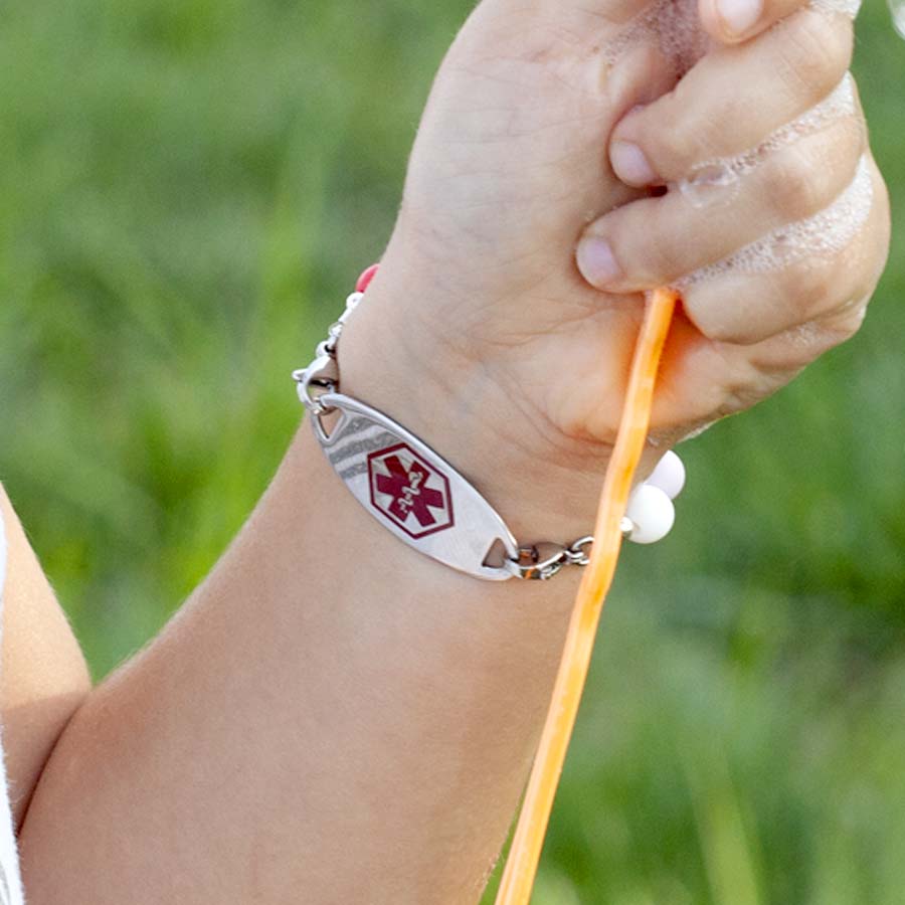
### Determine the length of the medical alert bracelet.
5.6 centimetres end to end.

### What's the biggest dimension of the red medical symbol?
About 1.5 centimetres.

